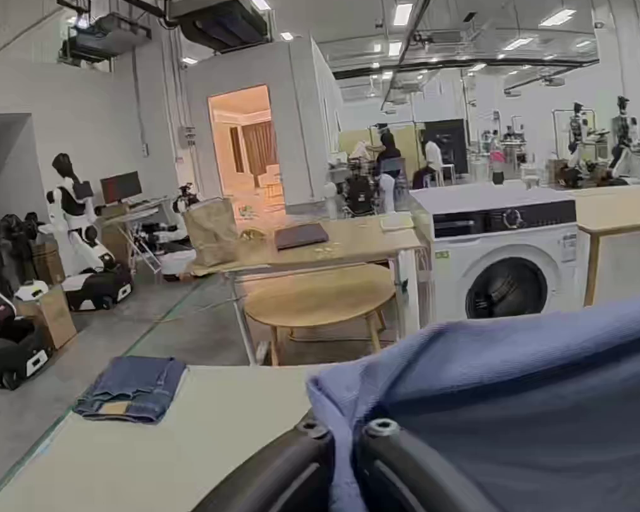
the point at <188, 2> camera distance - 3.94 m
distance between the point at <552, 242> and the point at <209, 287> - 2.90 m
deeper object, the point at <233, 21> vs the point at <282, 153> - The point at <282, 153>
foreground pick, the point at <552, 242> vs the point at <90, 198> - The point at <552, 242>
depth of the point at <365, 207> - 2.55 m
